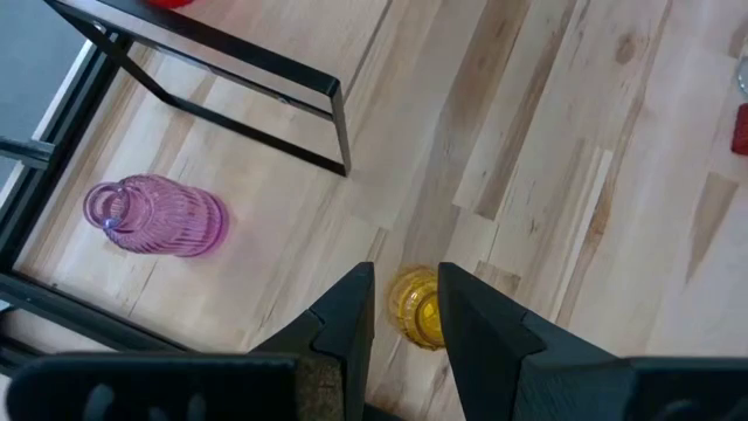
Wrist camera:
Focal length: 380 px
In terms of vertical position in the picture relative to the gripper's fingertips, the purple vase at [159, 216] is further up.
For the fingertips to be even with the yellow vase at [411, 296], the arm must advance 14 cm.
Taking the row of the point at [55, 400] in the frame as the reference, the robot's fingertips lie above it.
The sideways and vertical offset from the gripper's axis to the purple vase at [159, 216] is 17 cm left and 4 cm down.
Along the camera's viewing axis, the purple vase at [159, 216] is 27 cm out.
